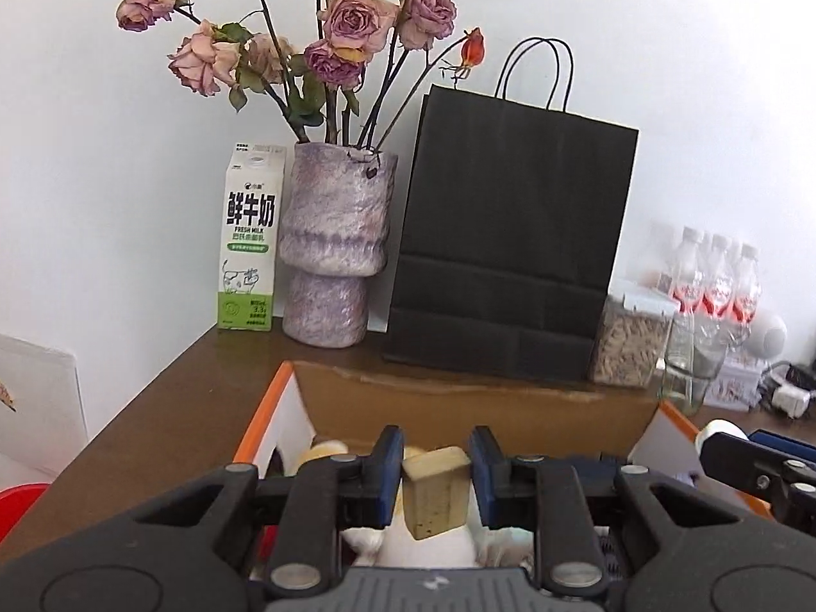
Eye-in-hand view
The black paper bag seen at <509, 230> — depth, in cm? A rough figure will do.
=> roughly 54cm
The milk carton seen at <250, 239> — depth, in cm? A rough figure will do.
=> roughly 54cm
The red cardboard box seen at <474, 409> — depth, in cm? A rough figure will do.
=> roughly 38cm
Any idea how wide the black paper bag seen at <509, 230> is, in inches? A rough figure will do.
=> roughly 10in
